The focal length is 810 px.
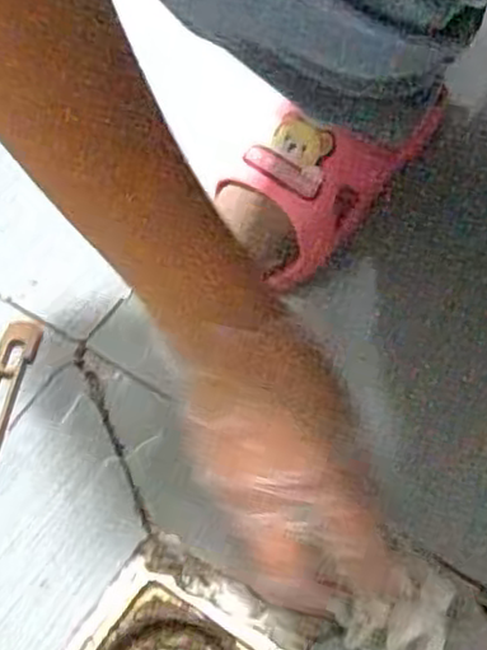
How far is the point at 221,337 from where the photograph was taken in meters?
0.357

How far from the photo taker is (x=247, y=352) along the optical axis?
353 millimetres

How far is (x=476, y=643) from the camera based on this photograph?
39.9 centimetres

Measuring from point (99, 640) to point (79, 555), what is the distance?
4.9 cm

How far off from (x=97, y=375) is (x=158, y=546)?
4.65 inches

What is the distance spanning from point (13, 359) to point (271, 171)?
0.667ft

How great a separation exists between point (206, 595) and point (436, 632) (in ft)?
0.409

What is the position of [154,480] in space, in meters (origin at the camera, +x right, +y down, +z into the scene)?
(-0.051, 0.091, 0.462)

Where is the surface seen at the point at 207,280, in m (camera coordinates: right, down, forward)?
(-0.015, -0.019, 0.360)

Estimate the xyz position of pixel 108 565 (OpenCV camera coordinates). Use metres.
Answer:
(-0.074, 0.134, 0.442)

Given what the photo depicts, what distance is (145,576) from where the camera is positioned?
1.431ft

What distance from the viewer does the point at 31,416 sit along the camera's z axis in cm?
49.8

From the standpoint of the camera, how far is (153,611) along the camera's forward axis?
0.430 meters

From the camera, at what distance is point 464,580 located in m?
0.418

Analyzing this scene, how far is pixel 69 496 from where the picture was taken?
0.468 m

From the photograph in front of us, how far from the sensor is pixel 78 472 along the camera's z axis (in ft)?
1.559
